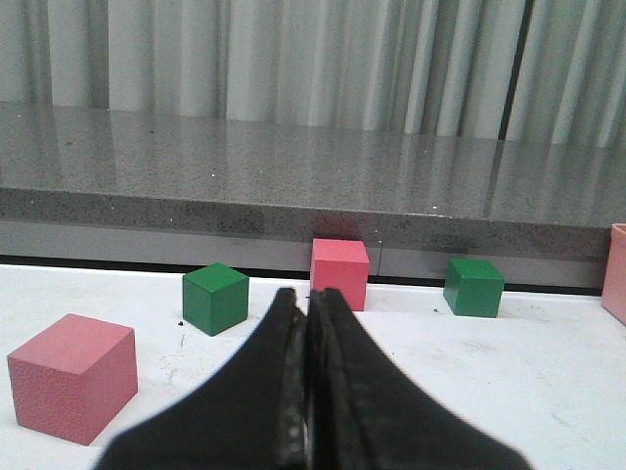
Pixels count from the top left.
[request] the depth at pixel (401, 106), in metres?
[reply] I'd estimate 1.175 metres.
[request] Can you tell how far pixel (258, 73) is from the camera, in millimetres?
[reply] 1118 millimetres.
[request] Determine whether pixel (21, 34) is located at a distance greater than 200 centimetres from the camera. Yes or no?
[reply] no
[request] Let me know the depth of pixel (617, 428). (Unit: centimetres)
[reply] Depth: 39.1 centimetres.
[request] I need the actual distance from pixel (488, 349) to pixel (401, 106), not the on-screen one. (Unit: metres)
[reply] ~0.797 metres
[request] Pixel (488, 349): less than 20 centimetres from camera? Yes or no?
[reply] no
